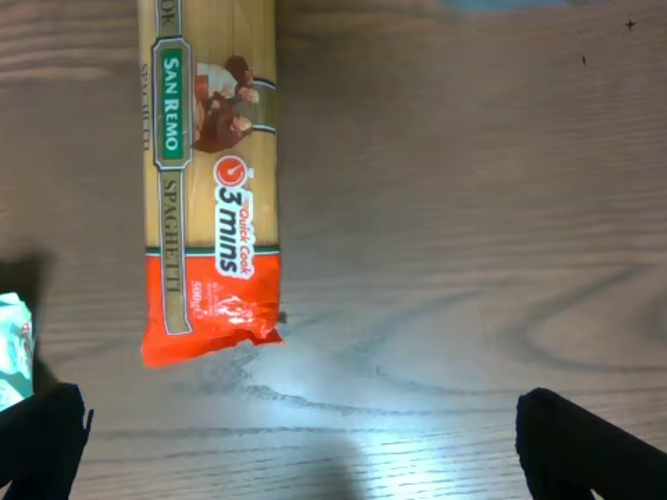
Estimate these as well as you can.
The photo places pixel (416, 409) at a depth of 319 millimeters.
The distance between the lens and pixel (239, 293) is 273 millimeters.
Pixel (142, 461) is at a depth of 307 millimeters.
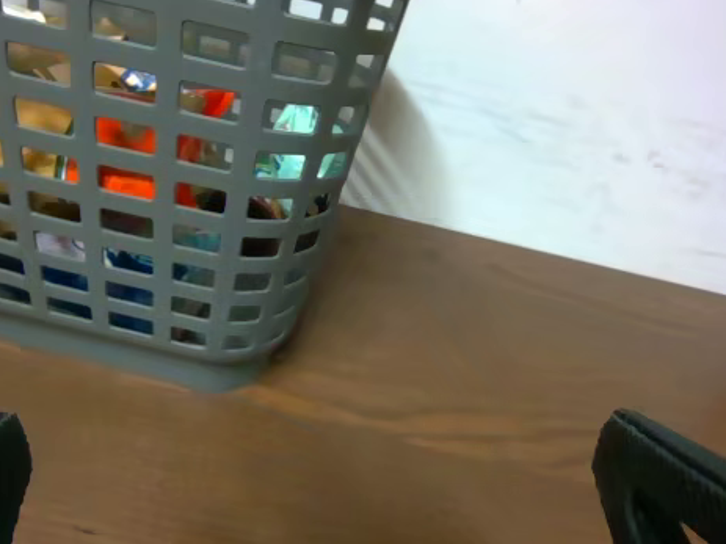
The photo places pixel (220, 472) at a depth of 275 millimeters.
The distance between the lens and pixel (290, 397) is 337 millimeters.
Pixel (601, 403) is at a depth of 418 millimeters.
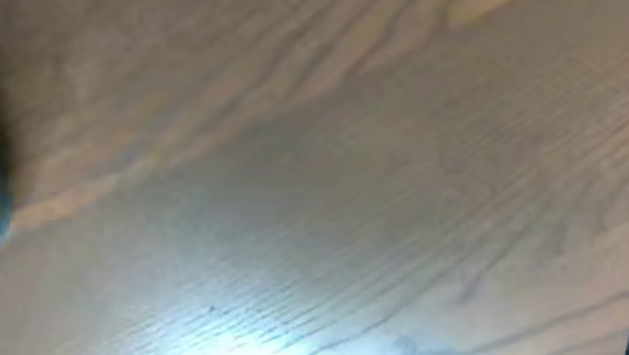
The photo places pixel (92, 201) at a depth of 401 millimeters.
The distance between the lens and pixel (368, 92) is 397 millimeters.
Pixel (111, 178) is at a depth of 400 millimeters.
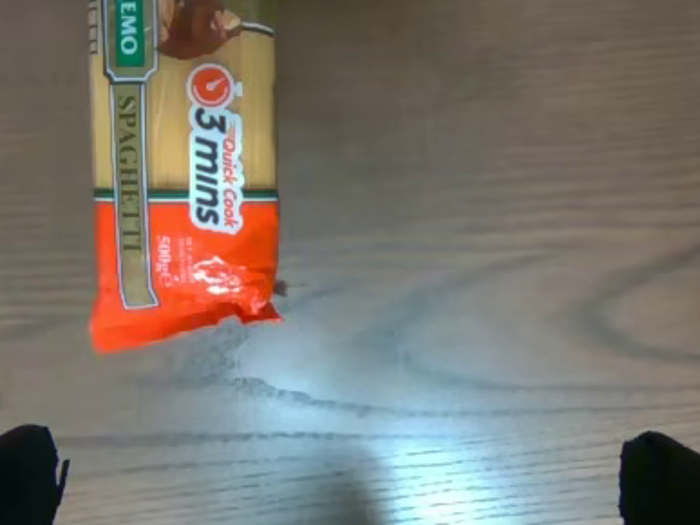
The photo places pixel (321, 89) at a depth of 293 millimeters.
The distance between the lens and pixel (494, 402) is 318 millimeters.
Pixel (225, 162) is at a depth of 263 millimeters.
